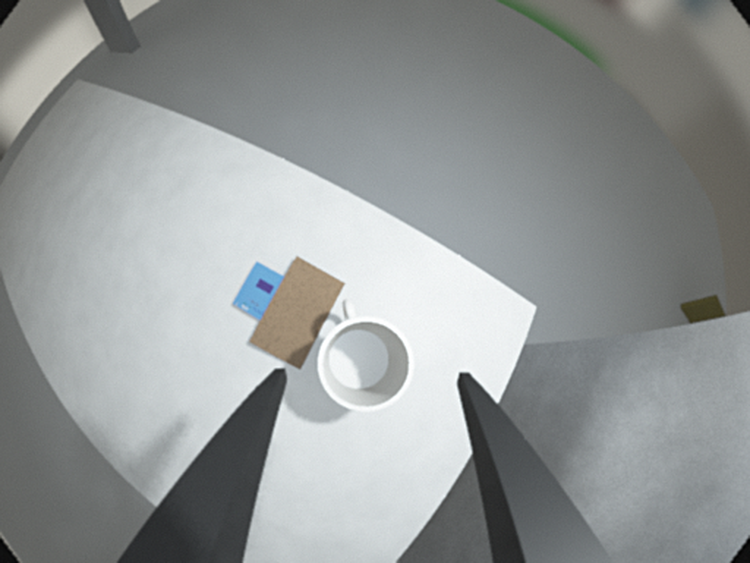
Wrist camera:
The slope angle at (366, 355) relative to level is 0 deg.
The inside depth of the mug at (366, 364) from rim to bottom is 110 mm.
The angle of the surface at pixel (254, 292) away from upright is 90 deg.
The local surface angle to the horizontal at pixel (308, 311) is 9 deg.
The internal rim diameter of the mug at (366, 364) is 86 mm.
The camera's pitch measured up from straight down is 15 deg.
